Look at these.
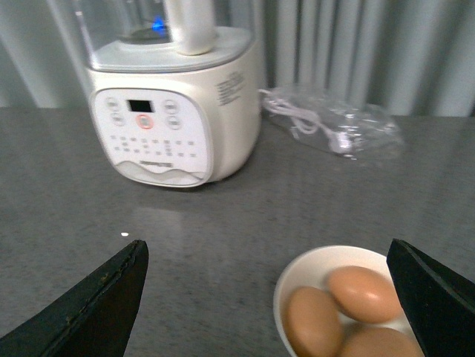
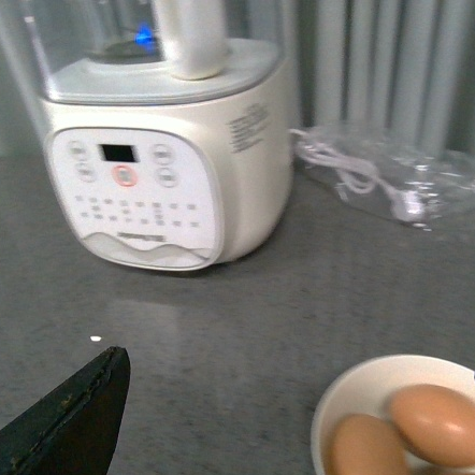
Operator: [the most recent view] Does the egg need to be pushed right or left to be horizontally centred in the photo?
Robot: left
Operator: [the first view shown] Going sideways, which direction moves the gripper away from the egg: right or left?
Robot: left
